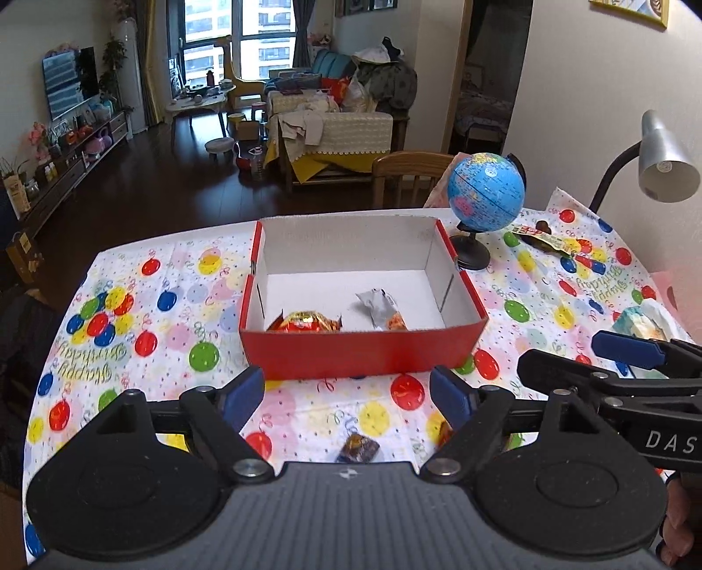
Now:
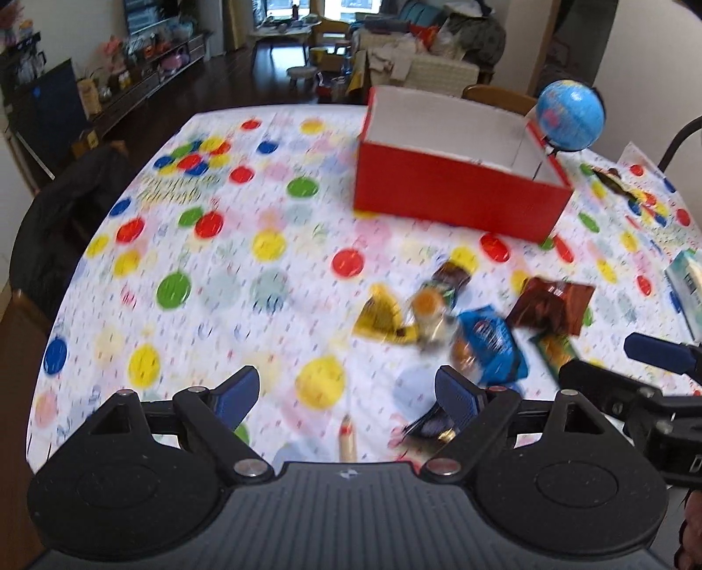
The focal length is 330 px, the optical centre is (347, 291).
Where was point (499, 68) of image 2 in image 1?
[414, 110]
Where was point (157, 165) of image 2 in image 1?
[69, 330]
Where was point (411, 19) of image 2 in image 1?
[323, 71]
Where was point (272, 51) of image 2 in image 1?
[192, 121]
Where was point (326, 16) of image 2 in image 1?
[241, 76]
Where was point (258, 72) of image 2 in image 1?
[180, 146]
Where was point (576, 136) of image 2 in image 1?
[494, 221]
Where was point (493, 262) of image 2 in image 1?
[406, 412]
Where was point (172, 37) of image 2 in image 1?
[94, 119]
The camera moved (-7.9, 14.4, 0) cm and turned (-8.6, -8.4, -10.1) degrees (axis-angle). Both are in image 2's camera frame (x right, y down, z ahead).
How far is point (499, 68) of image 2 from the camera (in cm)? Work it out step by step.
Match in image 1: (414, 110)
Lens distortion: too large to triangulate
Depth ≈ 166.7 cm
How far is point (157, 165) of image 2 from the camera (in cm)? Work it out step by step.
Match in image 1: (69, 330)
Lens distortion: too large to triangulate
Depth ≈ 48.5 cm
